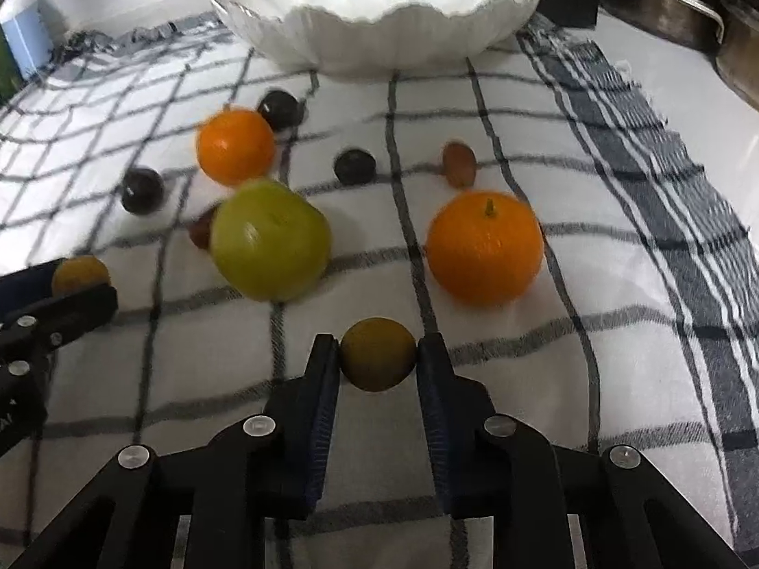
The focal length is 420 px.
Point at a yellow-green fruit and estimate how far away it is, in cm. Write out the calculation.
Location: (377, 346)
Edge pixels: (349, 380), (404, 326)
Size in pixels = √((404 - 349)² + (380 - 326)²) = 77 px
Physical size ≈ 2.2 cm
Depth = focal length × physical size / size in pixels = 420 × 2.2 / 77 = 12.0 cm
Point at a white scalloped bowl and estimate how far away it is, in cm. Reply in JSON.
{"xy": [358, 9], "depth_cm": 39.9}
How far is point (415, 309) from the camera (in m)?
0.168
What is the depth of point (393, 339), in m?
0.116
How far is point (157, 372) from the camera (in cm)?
15.2
